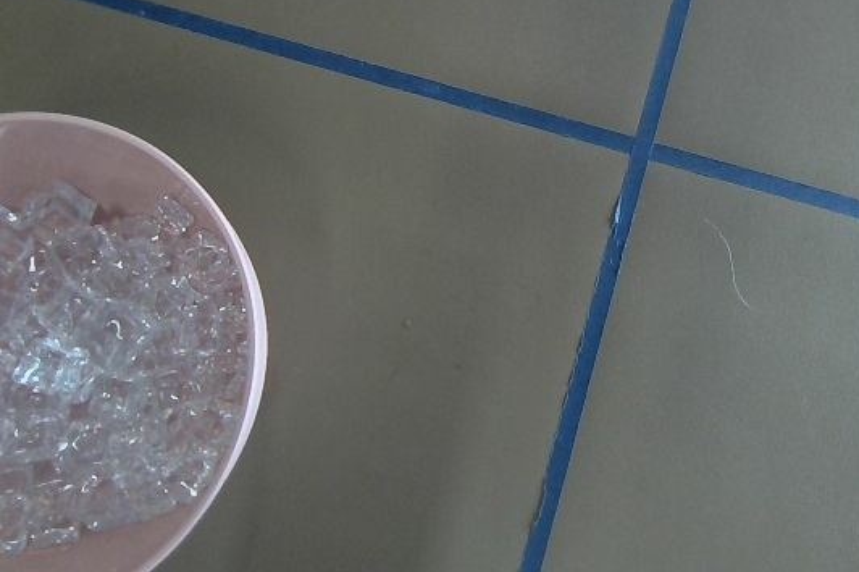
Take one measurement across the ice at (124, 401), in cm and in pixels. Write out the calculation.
Actual size ~ 14.0 cm
Endpoints: (124, 217), (124, 524)
Apparent size = 524 - 217 = 307 px
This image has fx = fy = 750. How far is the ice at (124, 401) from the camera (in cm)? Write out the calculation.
Depth = focal length * actual size / apparent size = 750 * 14.0 / 307 = 34.2 cm
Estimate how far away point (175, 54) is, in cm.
41.3
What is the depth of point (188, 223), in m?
0.354
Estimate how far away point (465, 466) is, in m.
0.377
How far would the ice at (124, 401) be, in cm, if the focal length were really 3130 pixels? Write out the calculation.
Depth = focal length * actual size / apparent size = 3130 * 14.0 / 307 = 142.7 cm
